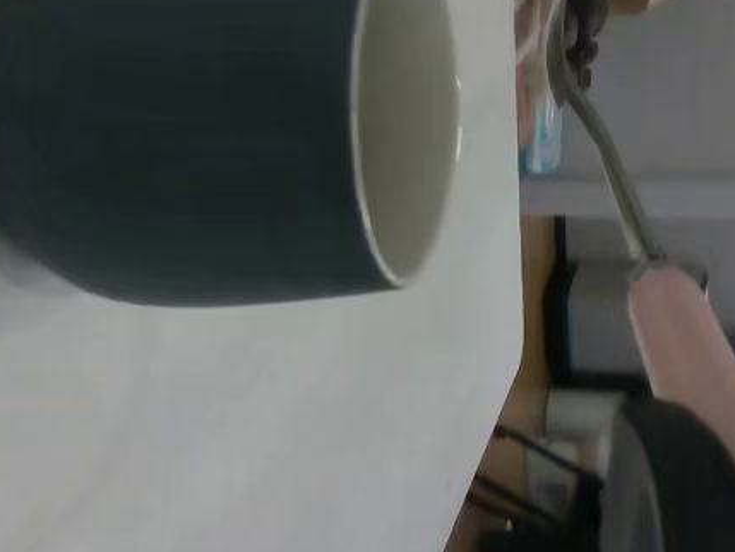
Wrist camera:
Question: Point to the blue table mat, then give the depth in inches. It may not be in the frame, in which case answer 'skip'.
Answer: skip

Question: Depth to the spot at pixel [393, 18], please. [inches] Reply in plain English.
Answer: The distance between the camera and the spot at pixel [393, 18] comes out to 9.2 inches.

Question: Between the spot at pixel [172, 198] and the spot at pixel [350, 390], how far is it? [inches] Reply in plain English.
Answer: The segment joining the spot at pixel [350, 390] and the spot at pixel [172, 198] has a length of 11.1 inches.

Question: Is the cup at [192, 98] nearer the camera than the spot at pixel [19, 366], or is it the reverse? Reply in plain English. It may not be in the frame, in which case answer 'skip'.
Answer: From the camera's viewpoint, the closer of the cup at [192, 98] and the spot at pixel [19, 366] is the cup at [192, 98].

